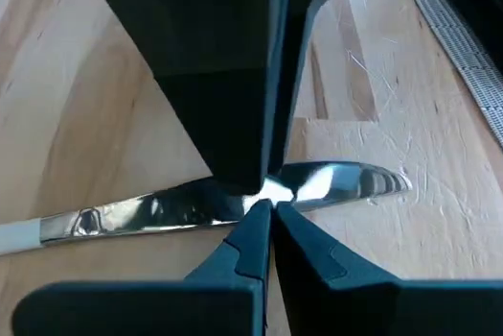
Query: Is the knife at (317, 185) on the left or right of the gripper as seen in the photo? Reply in plain English.
Result: Looks like right.
Query: How big a vertical shift, in the end effector's frame, aims the gripper at the knife at (317, 185)? Reply in plain English.
Result: Moving 0.7 centimeters up aligns it.
Query: How far does the hand have to reach forward to get level with the knife at (317, 185)? Reply in plain English.
Result: Something like 1.1 centimeters.
